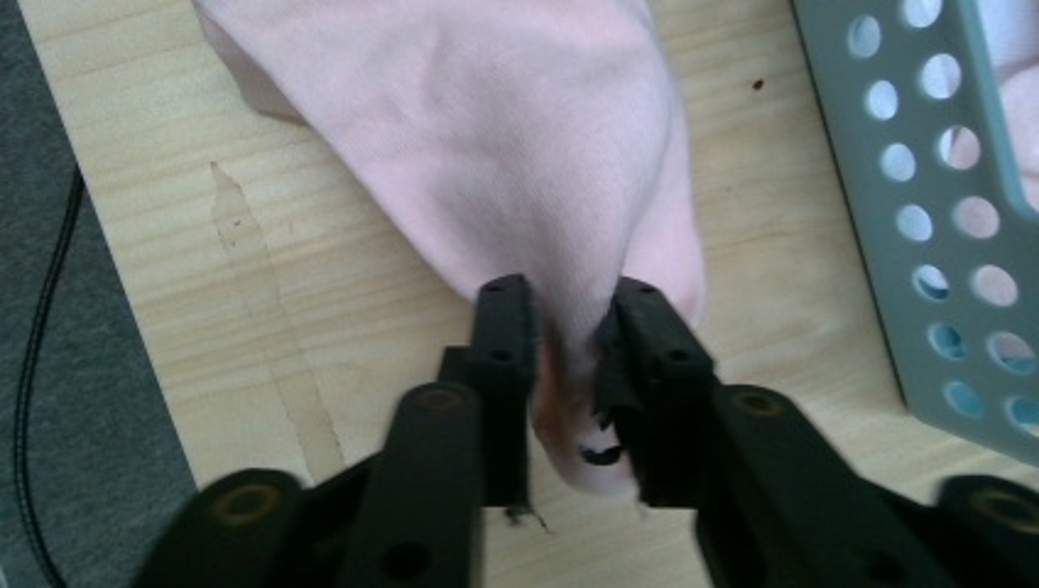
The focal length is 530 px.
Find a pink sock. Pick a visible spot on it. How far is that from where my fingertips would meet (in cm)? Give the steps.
Where the fingertips would meet: pixel (567, 324), depth ≈ 11.2 cm
Pink sock: pixel (491, 106), depth ≈ 9.8 cm
Ahead = object depth − fingertip depth = 9.8 − 11.2 = -1.4 cm
Right of the fingertips ≈ -1.5 cm
Down from the fingertips ≈ -4.1 cm
Distance = √(ahead² + right² + down²) = √((-1.4)² + (-1.5)² + (-4.1)²) = 4.6 cm
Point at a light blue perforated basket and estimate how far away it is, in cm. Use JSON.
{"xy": [947, 219], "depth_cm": 11.6}
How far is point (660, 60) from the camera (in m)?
0.10
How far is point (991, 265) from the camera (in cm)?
11.4
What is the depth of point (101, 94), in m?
0.13
